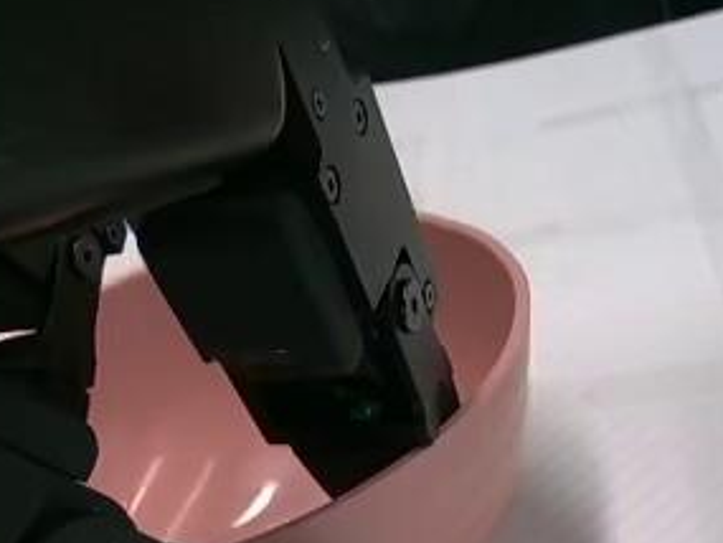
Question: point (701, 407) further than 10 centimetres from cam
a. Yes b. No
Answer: a

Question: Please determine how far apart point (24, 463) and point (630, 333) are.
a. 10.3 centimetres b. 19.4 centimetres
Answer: b

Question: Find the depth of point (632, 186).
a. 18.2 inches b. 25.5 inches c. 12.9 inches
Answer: c

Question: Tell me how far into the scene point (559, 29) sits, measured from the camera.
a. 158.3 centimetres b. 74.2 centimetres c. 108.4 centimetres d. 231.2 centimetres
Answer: b

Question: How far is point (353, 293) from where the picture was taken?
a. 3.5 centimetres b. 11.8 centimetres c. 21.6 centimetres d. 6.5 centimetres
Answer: b

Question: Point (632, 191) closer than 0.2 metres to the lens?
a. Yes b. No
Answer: b

